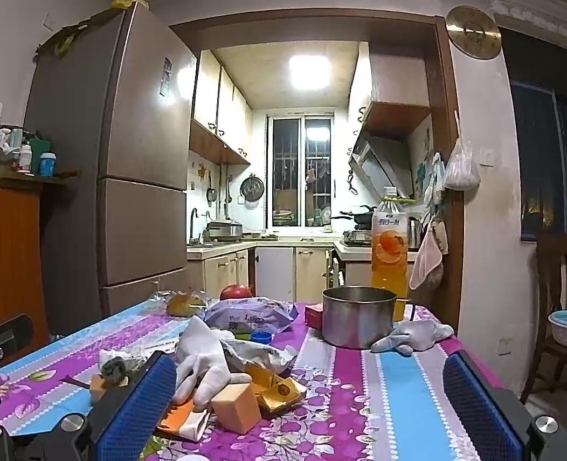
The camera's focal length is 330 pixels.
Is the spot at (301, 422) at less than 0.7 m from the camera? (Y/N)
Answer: Y
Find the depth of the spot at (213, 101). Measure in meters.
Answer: 2.42 m
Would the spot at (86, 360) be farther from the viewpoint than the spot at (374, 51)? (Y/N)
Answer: N
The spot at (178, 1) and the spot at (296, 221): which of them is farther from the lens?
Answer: the spot at (296, 221)
